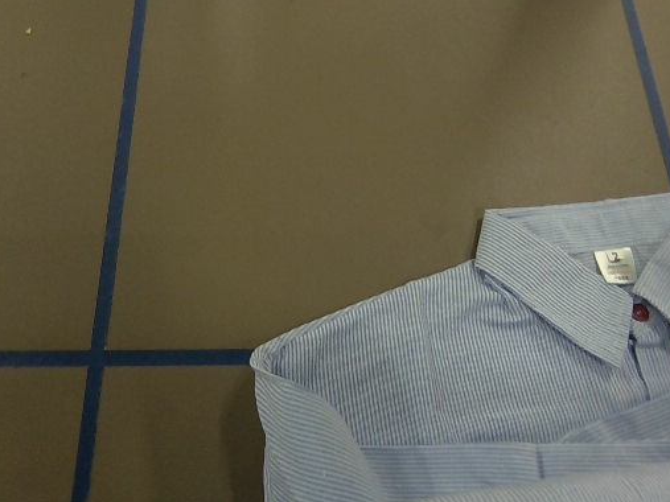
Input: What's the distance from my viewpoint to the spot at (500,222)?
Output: The depth is 41.9 centimeters.
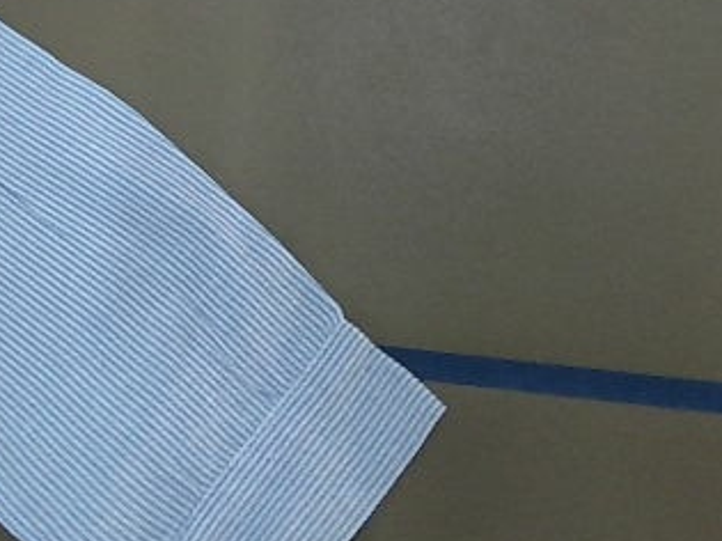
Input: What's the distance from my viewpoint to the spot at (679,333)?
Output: The depth is 36.1 centimeters.
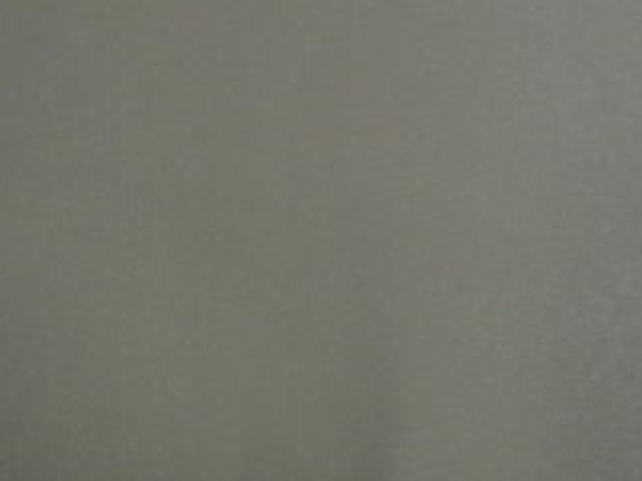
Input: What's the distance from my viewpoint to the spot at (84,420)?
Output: The depth is 20.4 centimeters.
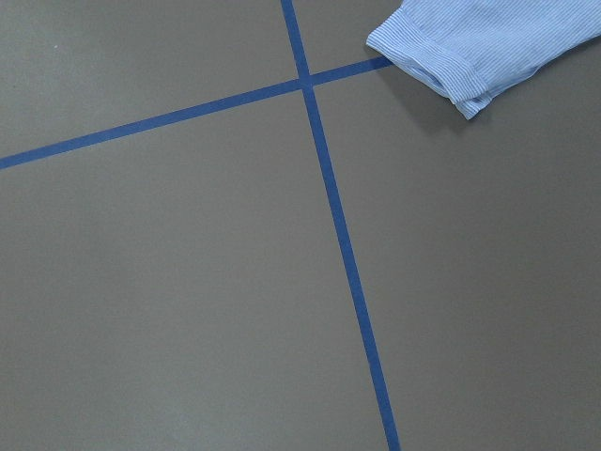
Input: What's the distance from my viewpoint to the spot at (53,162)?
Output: The depth is 40.7 centimeters.
